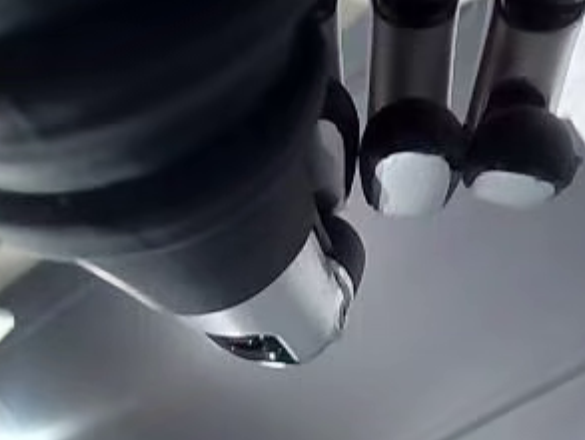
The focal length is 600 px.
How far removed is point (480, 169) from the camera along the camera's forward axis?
0.394 ft

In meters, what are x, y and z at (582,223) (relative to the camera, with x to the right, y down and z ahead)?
(0.696, 0.008, 1.401)

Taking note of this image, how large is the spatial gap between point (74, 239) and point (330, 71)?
0.042 metres

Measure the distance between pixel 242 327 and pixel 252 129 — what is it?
42 millimetres

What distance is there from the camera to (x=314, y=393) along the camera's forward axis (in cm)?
147.7

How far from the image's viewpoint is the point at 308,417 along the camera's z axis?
148.0cm

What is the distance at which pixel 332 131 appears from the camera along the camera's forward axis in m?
0.110

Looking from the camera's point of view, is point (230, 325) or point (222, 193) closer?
point (222, 193)

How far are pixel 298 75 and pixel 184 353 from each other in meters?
1.524

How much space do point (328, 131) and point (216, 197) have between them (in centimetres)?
4.8

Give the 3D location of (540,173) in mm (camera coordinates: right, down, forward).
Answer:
(49, -9, 115)

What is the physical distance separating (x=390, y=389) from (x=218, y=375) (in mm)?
431

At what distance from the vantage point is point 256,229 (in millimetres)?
73

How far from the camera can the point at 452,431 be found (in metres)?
1.428

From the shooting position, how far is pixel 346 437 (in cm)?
146.6

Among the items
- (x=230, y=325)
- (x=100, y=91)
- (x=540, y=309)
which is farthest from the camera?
(x=540, y=309)

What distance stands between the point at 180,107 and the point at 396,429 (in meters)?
1.511

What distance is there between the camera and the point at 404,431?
1.444 metres

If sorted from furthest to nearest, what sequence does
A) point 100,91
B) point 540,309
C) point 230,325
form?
point 540,309, point 230,325, point 100,91

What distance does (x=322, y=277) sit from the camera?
0.101 m

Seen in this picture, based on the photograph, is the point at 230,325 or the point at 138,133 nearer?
the point at 138,133

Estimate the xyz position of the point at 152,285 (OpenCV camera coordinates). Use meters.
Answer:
(-0.018, 0.008, 0.077)

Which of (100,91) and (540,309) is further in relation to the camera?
(540,309)
